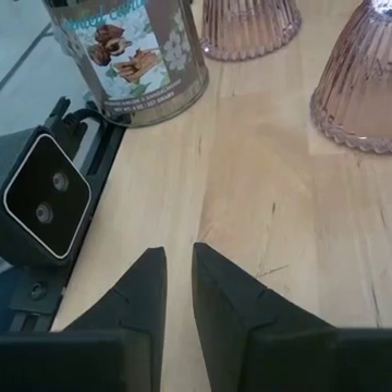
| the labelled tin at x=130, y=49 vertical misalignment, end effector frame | 6.3 centimeters up |
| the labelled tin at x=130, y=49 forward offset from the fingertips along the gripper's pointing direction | 10.6 centimeters |
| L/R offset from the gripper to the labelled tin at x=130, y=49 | 1.9 centimeters left |
